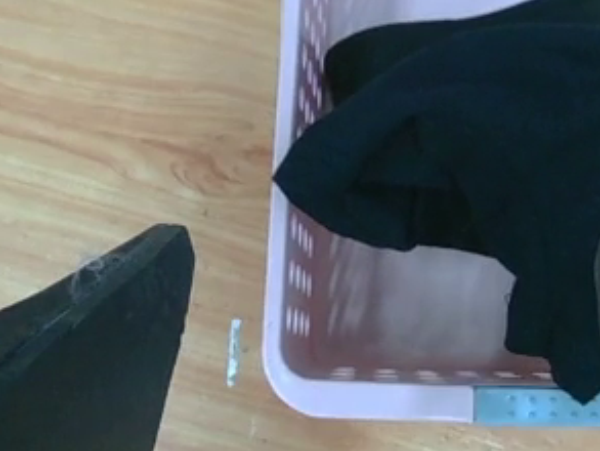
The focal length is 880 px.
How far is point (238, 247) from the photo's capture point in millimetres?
368

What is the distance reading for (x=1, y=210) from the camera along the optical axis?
37.8 centimetres

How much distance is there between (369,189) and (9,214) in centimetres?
16.4

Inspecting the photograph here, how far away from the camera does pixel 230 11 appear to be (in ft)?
1.261

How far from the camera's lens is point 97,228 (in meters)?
0.374

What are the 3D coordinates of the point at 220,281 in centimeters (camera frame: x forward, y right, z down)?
(36.6, -3.0, 2.2)

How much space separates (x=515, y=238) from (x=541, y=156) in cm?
2.9

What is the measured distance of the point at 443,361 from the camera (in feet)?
1.146

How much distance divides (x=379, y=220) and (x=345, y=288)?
6.5 cm

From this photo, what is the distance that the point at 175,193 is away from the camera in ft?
1.226

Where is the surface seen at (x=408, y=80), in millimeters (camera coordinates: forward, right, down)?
(278, 35, -46)

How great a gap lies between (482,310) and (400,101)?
11.4cm

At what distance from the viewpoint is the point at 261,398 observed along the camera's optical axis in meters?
0.358

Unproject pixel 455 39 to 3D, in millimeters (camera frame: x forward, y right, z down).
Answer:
(287, 53, -62)

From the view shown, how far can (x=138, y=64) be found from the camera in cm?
38.4

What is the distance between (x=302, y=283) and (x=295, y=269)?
0.013 metres

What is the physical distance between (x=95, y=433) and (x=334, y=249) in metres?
0.244

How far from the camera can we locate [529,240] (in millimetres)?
282
